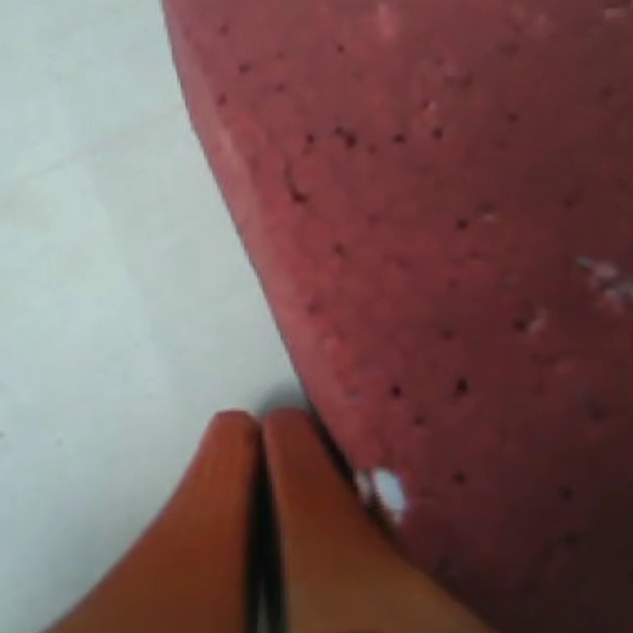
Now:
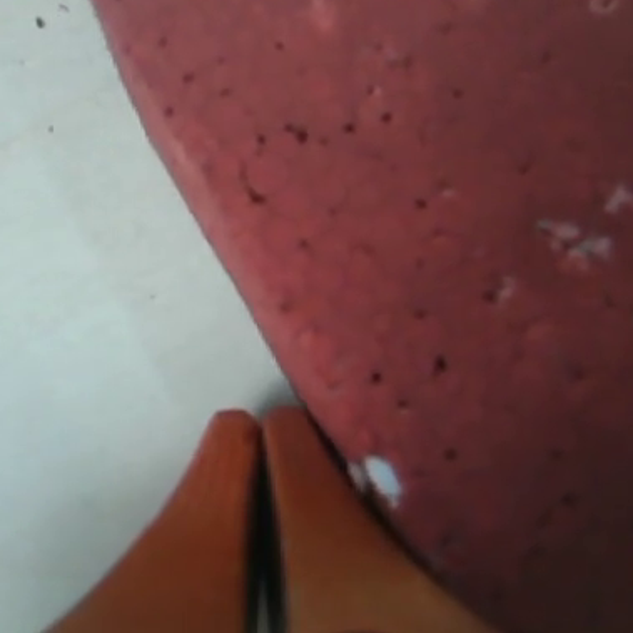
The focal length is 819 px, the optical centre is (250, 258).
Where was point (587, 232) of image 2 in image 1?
moved
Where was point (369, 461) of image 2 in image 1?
moved
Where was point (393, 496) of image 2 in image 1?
moved
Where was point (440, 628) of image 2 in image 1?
on the gripper
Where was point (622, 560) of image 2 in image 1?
moved
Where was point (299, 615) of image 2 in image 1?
on the gripper
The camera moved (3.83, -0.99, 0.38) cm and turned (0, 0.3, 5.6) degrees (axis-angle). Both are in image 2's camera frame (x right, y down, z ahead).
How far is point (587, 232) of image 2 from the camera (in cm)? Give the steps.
Same point in image 1: it moved, so can't triangulate
Depth ≈ 9.4 cm
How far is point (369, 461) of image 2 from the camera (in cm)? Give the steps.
Same point in image 1: it moved, so can't triangulate
Depth ≈ 8.9 cm
